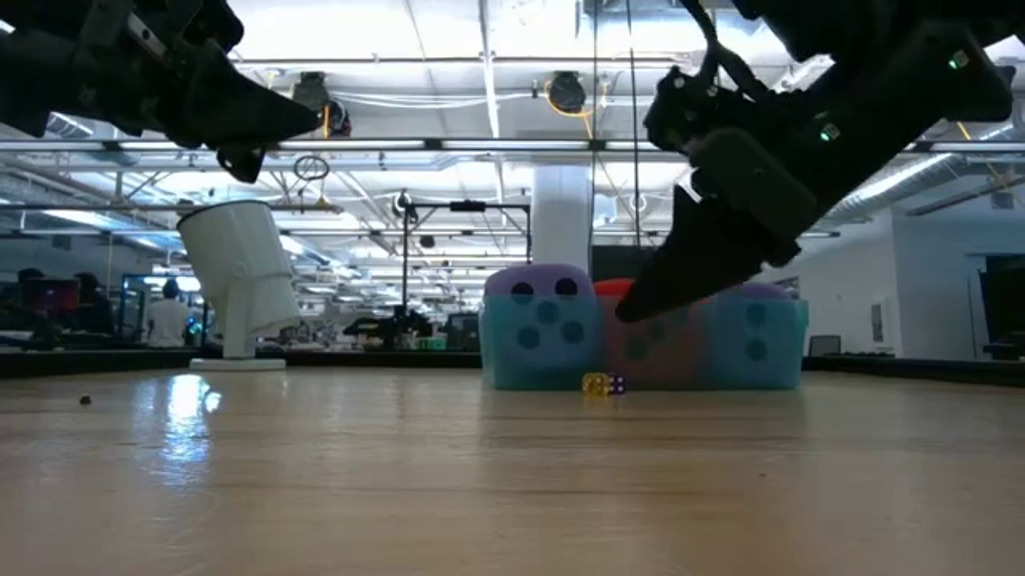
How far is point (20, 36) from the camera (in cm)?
35.0
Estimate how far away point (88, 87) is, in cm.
34.9
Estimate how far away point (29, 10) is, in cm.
36.4
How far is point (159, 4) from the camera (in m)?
0.311
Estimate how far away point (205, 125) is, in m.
0.350
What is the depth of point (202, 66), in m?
0.341
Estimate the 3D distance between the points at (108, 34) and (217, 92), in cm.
7.9
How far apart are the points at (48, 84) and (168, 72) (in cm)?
9.5
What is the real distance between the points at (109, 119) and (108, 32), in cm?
11.3
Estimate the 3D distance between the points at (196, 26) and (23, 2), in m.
0.120
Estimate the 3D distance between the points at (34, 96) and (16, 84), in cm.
1.1
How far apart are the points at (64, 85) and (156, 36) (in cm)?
7.0
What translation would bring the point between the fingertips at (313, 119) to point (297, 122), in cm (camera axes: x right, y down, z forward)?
-0.8, 0.5, -0.9
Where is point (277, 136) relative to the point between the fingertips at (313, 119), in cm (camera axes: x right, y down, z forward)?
-2.8, 1.1, 0.6
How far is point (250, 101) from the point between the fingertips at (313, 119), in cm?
4.1
